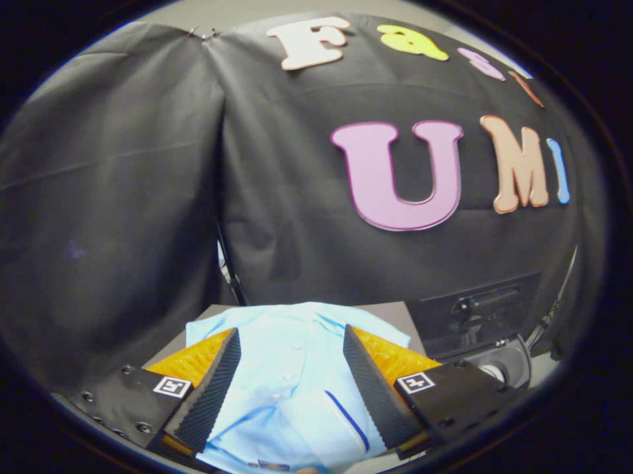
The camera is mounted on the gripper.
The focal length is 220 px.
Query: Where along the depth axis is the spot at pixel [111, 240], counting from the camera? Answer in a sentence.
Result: I'd say 24.9 centimeters.
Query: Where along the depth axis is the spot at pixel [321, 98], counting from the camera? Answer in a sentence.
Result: I'd say 53.0 centimeters.
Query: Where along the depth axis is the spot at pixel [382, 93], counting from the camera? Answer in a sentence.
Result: I'd say 49.1 centimeters.
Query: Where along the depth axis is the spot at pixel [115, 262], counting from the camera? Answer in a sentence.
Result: I'd say 25.4 centimeters.
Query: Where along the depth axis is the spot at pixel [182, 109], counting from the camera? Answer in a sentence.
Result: I'd say 36.9 centimeters.
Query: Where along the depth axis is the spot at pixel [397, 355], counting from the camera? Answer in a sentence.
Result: I'd say 9.8 centimeters.
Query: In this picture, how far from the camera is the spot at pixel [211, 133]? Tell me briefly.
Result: 47.1 centimeters, roughly.
